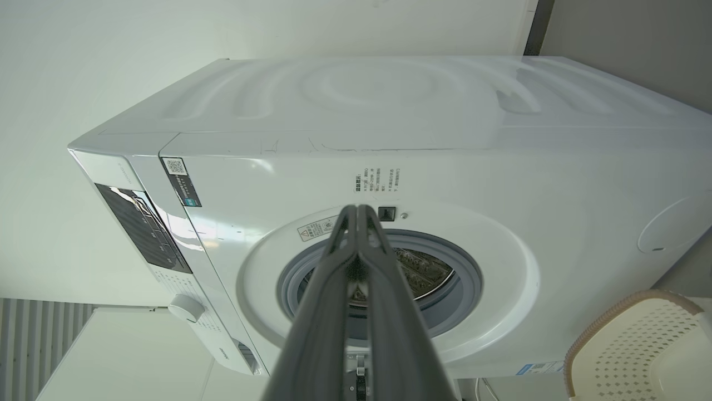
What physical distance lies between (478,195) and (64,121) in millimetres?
1318

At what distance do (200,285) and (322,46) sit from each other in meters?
0.679

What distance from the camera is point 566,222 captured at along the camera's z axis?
1.107ft

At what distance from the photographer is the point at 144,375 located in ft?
3.999

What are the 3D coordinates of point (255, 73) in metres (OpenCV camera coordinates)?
(-0.198, -0.247, 0.543)

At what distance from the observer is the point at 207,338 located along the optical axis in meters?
0.557

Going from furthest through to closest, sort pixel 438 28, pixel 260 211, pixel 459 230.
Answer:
pixel 438 28, pixel 459 230, pixel 260 211

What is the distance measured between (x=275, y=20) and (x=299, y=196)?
654mm

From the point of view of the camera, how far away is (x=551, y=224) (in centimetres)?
34.0

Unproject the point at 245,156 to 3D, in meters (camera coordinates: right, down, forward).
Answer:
(-0.113, -0.042, 0.282)

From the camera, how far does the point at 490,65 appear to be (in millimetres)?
619

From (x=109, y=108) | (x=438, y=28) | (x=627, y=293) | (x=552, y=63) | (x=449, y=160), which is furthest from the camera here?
(x=109, y=108)

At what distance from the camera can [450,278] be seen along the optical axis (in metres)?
0.564

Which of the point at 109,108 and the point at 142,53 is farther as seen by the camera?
the point at 109,108

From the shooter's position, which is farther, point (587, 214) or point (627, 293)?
point (627, 293)

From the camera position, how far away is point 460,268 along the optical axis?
41.4 centimetres

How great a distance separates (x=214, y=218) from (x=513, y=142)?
0.352m

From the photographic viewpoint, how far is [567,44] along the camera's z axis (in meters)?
0.653

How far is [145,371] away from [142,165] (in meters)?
1.476

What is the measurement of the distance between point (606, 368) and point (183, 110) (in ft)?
2.639

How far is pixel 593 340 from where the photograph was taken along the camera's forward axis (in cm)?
42.9

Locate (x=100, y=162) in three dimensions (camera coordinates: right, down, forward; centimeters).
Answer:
(-28.4, -3.9, 29.6)

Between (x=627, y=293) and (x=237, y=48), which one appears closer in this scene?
(x=627, y=293)
